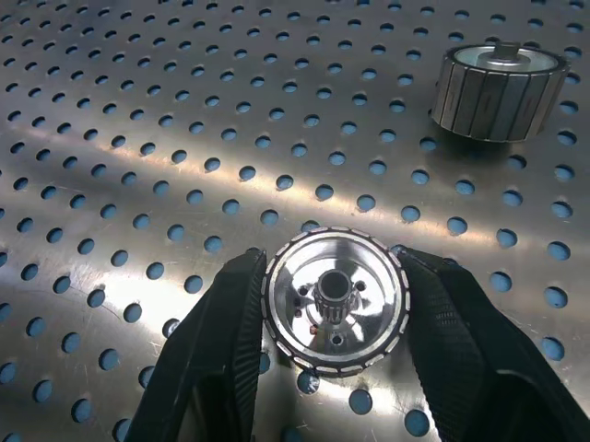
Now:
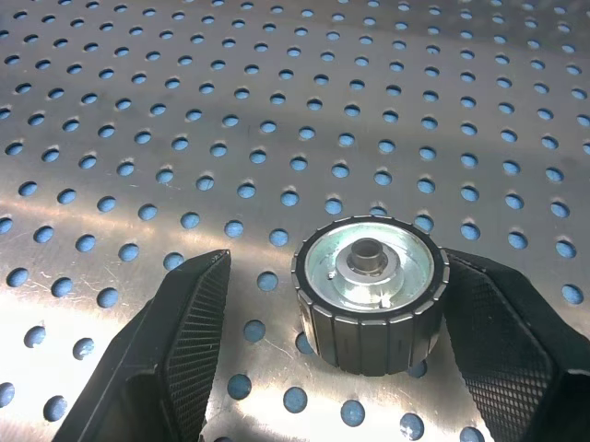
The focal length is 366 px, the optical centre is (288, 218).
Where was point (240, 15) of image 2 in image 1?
out of view
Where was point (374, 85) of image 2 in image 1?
out of view
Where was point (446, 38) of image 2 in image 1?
out of view
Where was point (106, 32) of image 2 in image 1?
out of view
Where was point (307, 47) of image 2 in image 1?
out of view
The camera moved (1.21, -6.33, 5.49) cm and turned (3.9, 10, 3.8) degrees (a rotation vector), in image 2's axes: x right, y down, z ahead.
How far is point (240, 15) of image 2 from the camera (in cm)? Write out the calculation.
Same point in image 1: out of view, so can't triangulate
Depth by eye ≈ 19.5 cm
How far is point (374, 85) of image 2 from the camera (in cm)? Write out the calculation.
Same point in image 1: out of view, so can't triangulate
Depth by eye ≈ 16.9 cm
